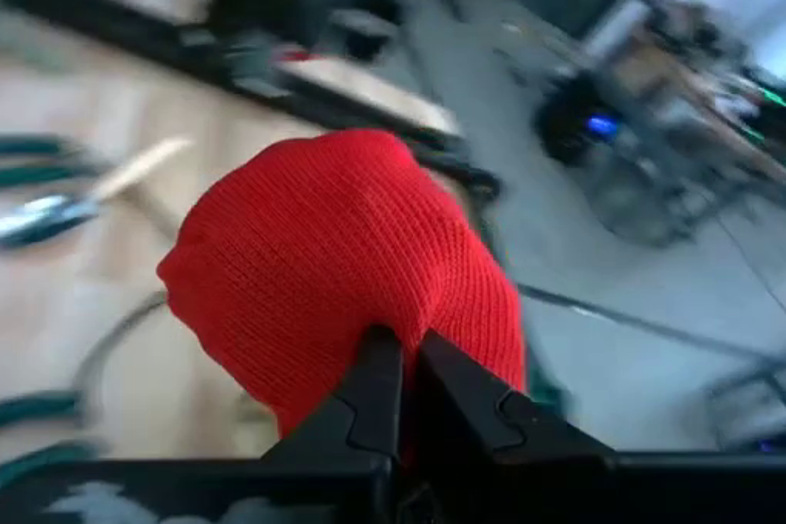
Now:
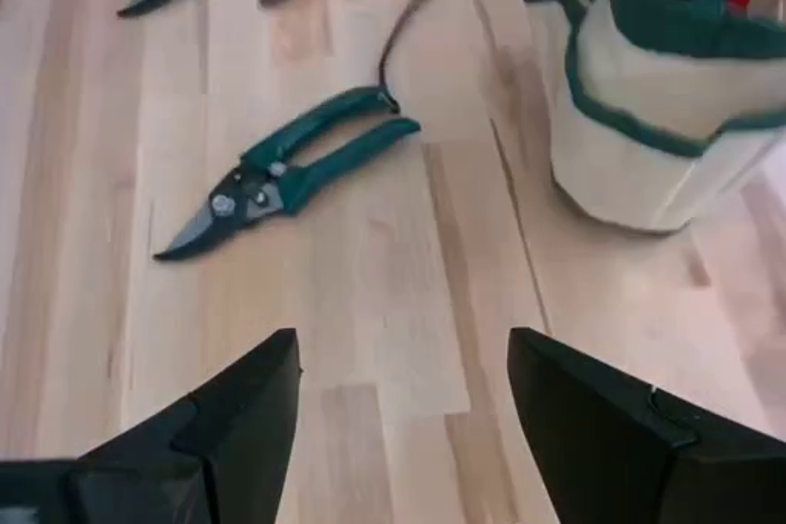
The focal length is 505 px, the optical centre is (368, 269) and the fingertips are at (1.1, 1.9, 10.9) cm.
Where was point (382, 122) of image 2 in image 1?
[60, 440]
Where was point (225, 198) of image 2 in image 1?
out of view
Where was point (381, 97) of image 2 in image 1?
[69, 410]
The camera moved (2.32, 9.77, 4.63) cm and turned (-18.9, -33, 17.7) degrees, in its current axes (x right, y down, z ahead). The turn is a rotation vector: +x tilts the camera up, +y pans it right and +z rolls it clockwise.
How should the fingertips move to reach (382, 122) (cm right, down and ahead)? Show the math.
Same point in image 1: (60, 440)
Lens distortion: small
With the camera's turn undone = (60, 440) rotated by (18.9, 33, -17.7) degrees = (417, 284)
Shift in y = 284 − 122 = 162 px
Pixels from centre = 284 − 269 = 15 px
Depth = (focal length × move down − pixels from centre × move ahead) / shift = (505 × 9.77 − 15 × 4.63) / 162 = (4933.85 − 69.45) / 162 = 4864.4 / 162 = 30.0 cm
Right of the camera = (x − centre x) × depth / focal length = (382 − 368) × 30.0 / 505 = 0.8 cm
Down from the camera = (y − centre y) × depth / focal length = (122 − 269) × 30.0 / 505 = -8.7 cm
From the fingertips = (right, down, depth) − fingertips = (0.8, -8.7, 30.0) − (1.1, 1.9, 10.9) = (-0.3, -10.6, 19.1) cm
Would the fingertips close on that exact spot? no
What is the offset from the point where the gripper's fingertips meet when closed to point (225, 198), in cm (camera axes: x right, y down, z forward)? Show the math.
Same point in image 1: out of view, so can't triangulate
Depth by eye ≈ 28.3 cm
Right of the camera = (x − centre x) × depth / focal length = (225 − 368) × 28.3 / 505 = -8.0 cm
Down from the camera = (y − centre y) × depth / focal length = (198 − 269) × 28.3 / 505 = -4.0 cm
From the fingertips = (right, down, depth) − fingertips = (-8.0, -4.0, 28.3) − (1.1, 1.9, 10.9) = (-9.1, -5.9, 17.4) cm
Would the fingertips close on that exact spot? no
